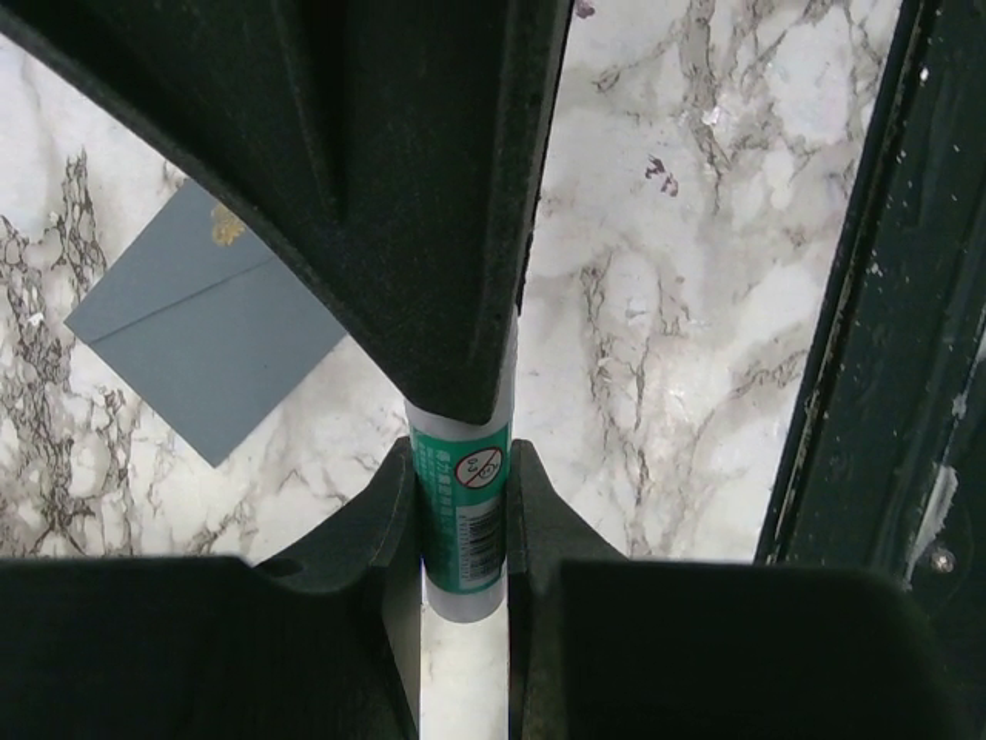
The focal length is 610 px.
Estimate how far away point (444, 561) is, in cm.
10.0
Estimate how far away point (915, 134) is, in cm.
27.8
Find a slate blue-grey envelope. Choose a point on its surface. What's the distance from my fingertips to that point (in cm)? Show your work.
Where the fingertips would meet: pixel (470, 454), depth ≈ 14.9 cm
Slate blue-grey envelope: pixel (202, 330), depth ≈ 31.3 cm
Ahead = object depth - fingertip depth = 31.3 - 14.9 = 16.4 cm
Right of the fingertips ≈ -14.7 cm
Down from the fingertips ≈ -4.3 cm
Straight-line distance = √(ahead² + right² + down²) = √(16.4² + (-14.7)² + (-4.3)²) = 22.4 cm
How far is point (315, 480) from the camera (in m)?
0.326
